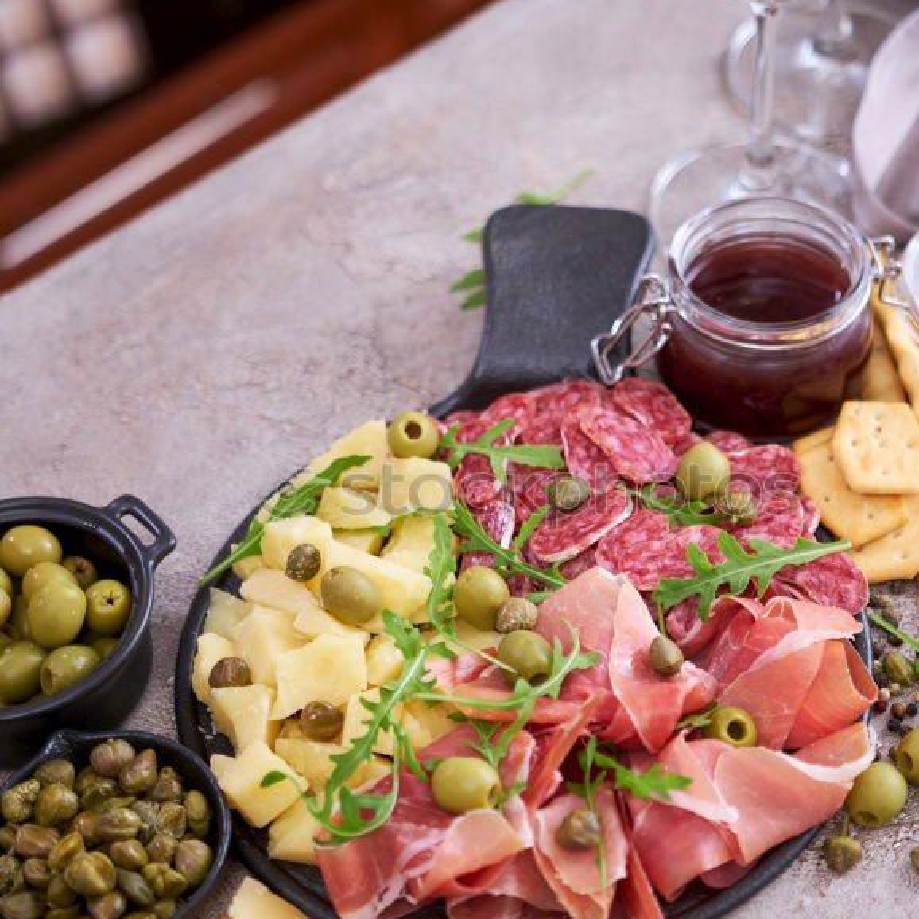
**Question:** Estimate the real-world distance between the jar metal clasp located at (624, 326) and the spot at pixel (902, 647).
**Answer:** 16cm.

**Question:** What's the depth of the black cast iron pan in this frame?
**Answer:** 90cm.

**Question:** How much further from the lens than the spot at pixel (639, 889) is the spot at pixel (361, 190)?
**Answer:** 26cm.

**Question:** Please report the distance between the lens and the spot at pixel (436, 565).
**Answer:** 80cm.

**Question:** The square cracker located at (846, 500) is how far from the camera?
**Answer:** 85cm.

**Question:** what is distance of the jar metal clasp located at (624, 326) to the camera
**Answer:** 86cm.

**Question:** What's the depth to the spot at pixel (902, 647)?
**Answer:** 83cm.

